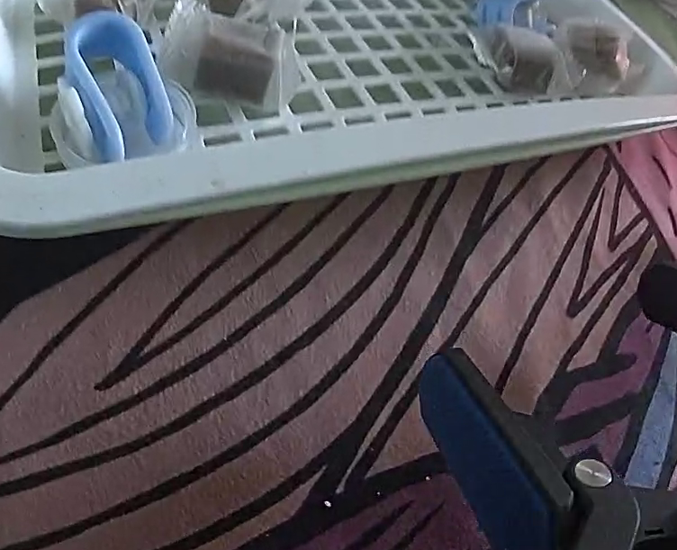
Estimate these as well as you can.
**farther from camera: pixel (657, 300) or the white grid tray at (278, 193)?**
Pixel (657, 300).

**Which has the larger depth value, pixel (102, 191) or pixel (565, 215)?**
Pixel (565, 215).

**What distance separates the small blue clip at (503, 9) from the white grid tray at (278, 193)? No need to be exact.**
0.16 metres.

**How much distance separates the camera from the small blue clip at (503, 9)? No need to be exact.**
0.21 metres.

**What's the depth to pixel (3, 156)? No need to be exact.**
0.13 metres.

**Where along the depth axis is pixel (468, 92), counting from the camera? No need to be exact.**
0.20 metres.

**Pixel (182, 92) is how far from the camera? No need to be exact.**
0.15 metres.

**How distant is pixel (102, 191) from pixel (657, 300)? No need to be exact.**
0.16 metres.

